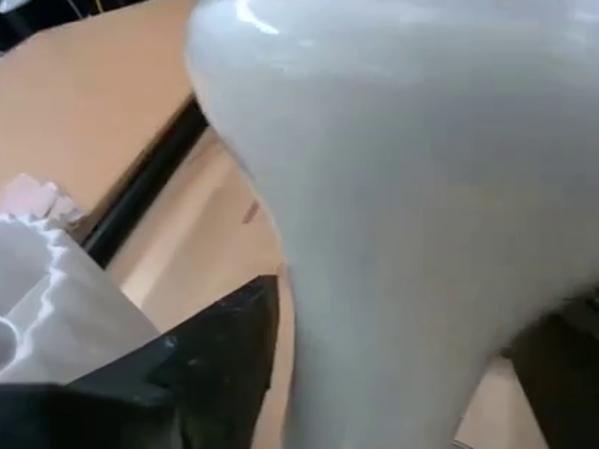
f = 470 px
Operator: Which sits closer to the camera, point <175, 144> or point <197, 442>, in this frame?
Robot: Point <197, 442>
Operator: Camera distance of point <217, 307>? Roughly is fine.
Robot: 0.09 m
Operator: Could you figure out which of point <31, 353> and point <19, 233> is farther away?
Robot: Point <19, 233>
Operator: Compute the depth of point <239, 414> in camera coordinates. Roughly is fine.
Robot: 0.08 m
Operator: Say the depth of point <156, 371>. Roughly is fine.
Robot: 0.06 m
